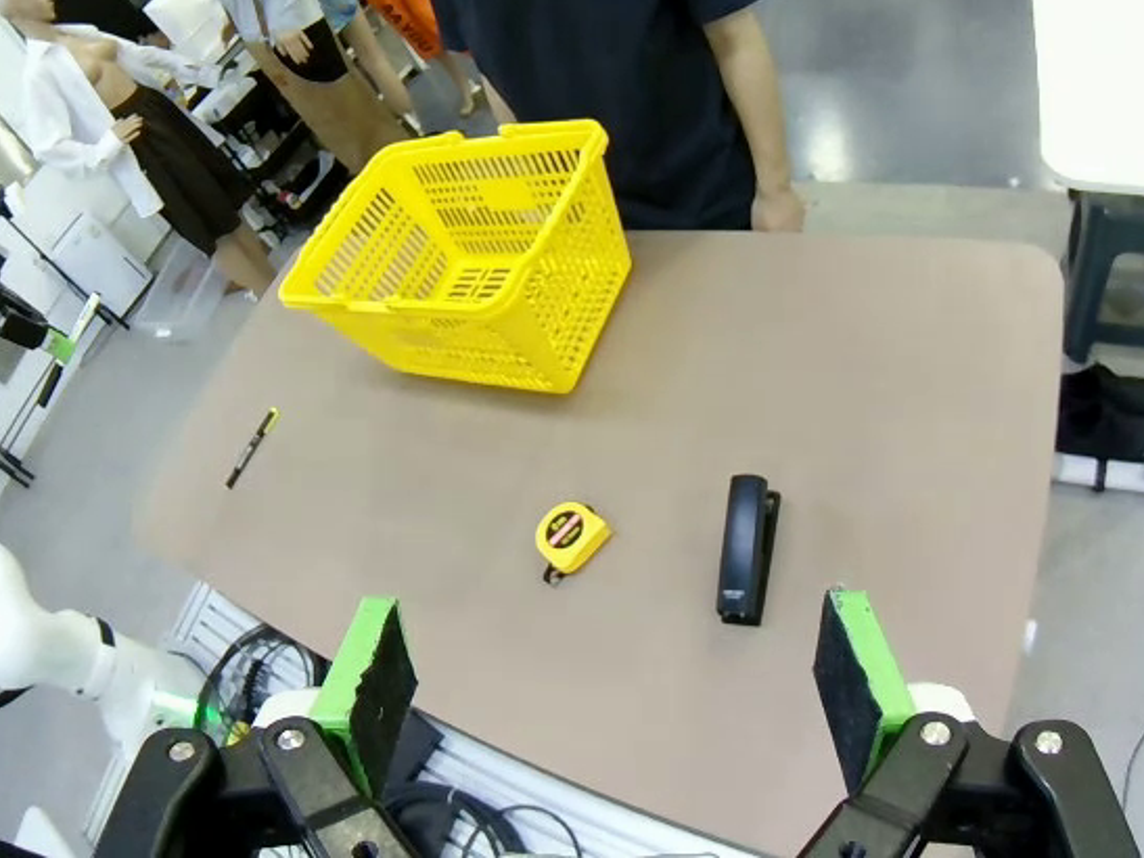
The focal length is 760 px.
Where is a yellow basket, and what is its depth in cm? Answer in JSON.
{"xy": [469, 260], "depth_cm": 99.9}
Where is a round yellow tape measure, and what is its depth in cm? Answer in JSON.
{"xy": [572, 532], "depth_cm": 67.7}
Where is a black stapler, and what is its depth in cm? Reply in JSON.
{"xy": [753, 507], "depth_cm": 58.6}
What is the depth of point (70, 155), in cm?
178.7
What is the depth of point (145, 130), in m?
1.938
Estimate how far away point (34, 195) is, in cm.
301.2
